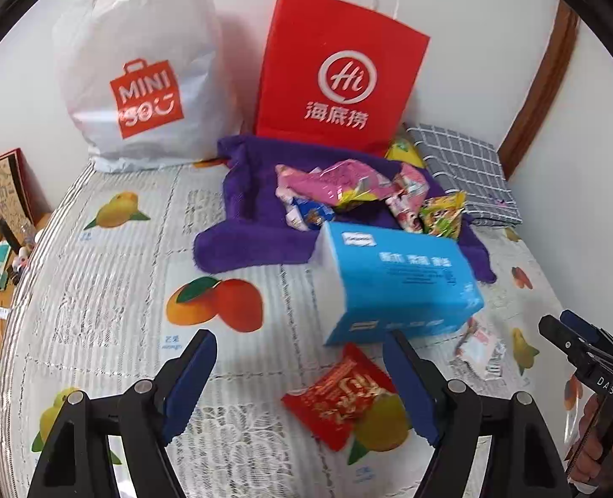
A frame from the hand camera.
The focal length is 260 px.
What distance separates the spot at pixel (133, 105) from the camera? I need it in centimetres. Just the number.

23.5

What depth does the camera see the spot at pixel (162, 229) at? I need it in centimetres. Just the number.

24.3

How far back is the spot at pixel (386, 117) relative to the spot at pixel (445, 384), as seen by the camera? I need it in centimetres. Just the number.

29.7

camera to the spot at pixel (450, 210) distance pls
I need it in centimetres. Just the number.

29.2

